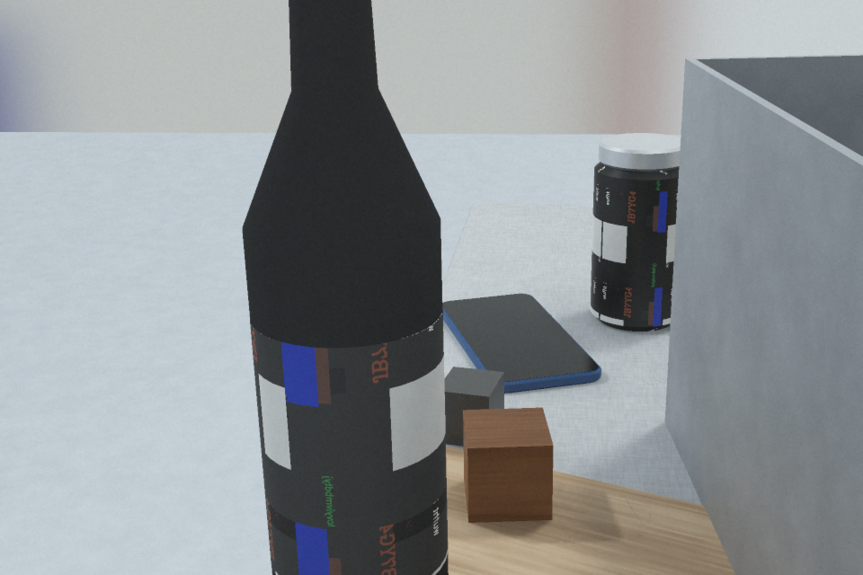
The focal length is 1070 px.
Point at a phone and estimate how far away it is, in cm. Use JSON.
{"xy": [519, 342], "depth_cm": 75.5}
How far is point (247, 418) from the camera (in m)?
2.303
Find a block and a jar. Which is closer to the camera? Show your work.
Block: pixel (508, 464), depth ≈ 53.8 cm
Jar: pixel (635, 230), depth ≈ 75.9 cm
Depths: 53.8 < 75.9
Answer: block
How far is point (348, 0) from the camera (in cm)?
36.9
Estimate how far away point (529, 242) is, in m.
1.006
